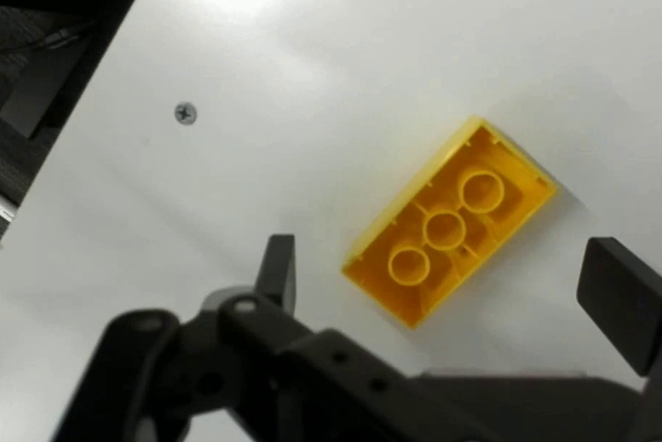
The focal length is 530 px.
true width of the yellow block: 3 cm
the yellow block actual length: 7 cm
the yellow block depth from viewpoint: 16 cm
